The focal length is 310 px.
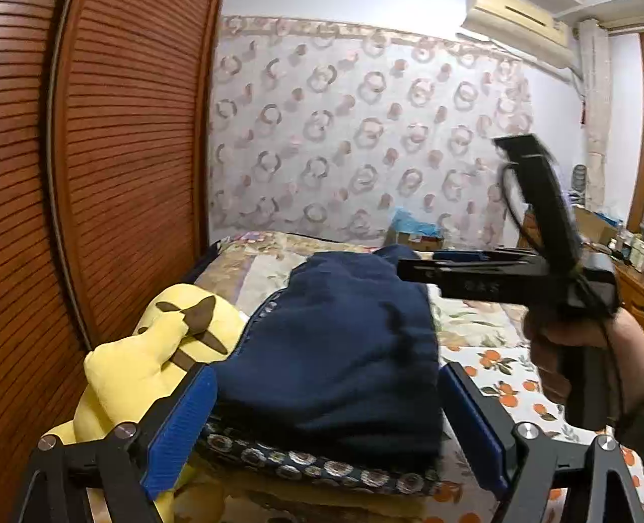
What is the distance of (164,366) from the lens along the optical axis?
39.1 cm

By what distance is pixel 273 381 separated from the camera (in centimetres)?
18.4

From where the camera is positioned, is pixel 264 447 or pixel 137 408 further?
pixel 137 408

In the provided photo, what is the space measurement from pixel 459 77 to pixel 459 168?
0.649 m

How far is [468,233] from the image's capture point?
2018 mm

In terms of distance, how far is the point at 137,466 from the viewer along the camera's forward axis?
0.188ft

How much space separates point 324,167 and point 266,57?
866mm

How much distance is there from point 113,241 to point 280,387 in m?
0.669

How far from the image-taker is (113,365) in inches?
12.46

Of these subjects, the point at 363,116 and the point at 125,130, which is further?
the point at 363,116

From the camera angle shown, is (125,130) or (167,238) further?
(167,238)

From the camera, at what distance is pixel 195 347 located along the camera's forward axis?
44.7 cm

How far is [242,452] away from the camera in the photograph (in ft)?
0.517

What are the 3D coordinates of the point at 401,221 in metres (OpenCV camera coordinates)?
(0.519, -0.270, 2.003)

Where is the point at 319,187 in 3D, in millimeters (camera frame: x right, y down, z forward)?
(-14, -490, 2008)

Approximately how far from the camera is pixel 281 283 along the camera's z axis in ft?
3.433

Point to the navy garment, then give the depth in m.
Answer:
[334,351], 0.207 m

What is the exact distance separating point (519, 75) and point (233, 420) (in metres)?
2.489

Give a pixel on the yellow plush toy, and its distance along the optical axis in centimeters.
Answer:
[153,366], 35.9 centimeters
